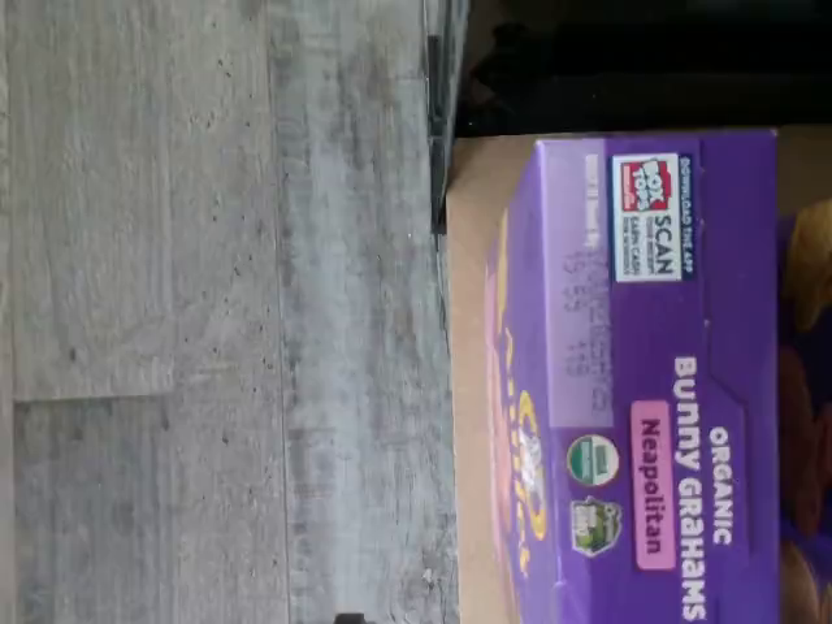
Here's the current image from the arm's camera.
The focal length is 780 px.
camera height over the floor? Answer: It's 0.425 m up.
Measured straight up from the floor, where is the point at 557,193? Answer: It's 0.273 m up.
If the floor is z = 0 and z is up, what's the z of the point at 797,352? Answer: Its height is 0.191 m.
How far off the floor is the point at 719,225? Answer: It's 0.276 m up.
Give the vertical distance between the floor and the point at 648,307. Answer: Its height is 0.275 m.
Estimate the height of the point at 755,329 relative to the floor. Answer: It's 0.276 m up.
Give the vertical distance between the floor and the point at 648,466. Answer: Its height is 0.275 m.
